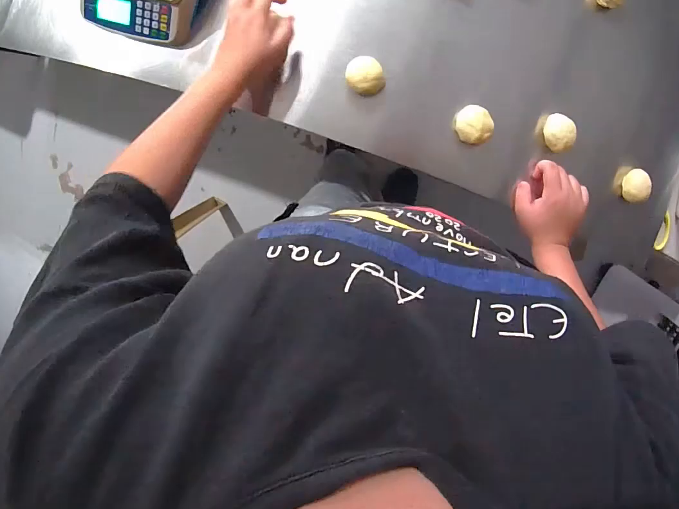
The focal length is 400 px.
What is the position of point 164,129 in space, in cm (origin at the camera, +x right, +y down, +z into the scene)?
(-17.4, -12.1, 35.0)

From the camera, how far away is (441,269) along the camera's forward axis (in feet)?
0.71

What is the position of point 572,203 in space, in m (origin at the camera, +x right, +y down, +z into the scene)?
(0.287, -0.057, 0.422)

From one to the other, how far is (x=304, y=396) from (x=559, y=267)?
1.344ft

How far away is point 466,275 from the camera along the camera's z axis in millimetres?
216

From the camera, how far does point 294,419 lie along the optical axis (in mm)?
147

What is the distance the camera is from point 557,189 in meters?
0.42

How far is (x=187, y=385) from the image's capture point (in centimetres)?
14.2

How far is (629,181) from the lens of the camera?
420 millimetres

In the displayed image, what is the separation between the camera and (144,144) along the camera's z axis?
34.3cm

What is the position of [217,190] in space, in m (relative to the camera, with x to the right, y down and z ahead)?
(-0.433, -0.225, 1.348)

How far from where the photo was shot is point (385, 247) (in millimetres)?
209

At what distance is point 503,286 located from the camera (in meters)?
0.21
